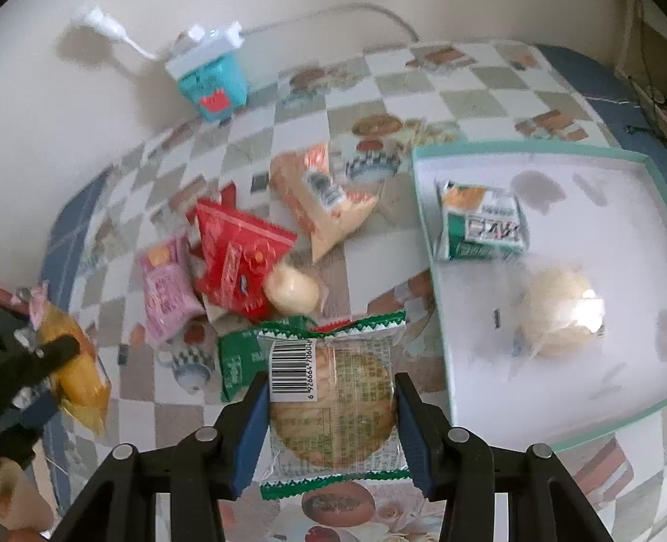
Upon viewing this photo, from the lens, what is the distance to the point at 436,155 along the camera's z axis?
217 millimetres

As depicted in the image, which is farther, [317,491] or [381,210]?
[381,210]

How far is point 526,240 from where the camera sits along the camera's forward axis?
0.550ft

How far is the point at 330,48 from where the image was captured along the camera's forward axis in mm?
357

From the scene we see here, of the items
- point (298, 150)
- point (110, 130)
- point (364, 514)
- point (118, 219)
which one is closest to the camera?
point (364, 514)

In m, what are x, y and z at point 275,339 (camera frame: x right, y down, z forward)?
(-0.023, 0.027, 0.112)

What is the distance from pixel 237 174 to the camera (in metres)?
0.303

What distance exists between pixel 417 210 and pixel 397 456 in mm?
183

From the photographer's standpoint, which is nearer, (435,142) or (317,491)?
(317,491)

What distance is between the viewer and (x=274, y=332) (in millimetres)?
115

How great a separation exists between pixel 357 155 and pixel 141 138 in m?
0.449

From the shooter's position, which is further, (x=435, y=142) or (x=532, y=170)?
(x=435, y=142)

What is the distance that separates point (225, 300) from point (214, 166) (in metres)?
0.215

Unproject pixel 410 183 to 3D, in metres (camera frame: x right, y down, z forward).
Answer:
(0.066, -0.076, 0.239)

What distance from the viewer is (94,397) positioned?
125 mm

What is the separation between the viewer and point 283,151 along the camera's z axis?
0.297 m

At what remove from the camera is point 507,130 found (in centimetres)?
23.7

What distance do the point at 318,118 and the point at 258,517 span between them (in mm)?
392

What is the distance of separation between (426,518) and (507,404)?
0.094 metres

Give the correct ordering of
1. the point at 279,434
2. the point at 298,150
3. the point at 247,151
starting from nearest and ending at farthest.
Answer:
the point at 279,434 → the point at 298,150 → the point at 247,151

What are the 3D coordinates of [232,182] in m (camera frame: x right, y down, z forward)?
(-0.102, -0.093, 0.280)

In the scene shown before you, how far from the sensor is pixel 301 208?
21.9cm

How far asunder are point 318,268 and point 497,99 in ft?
0.927
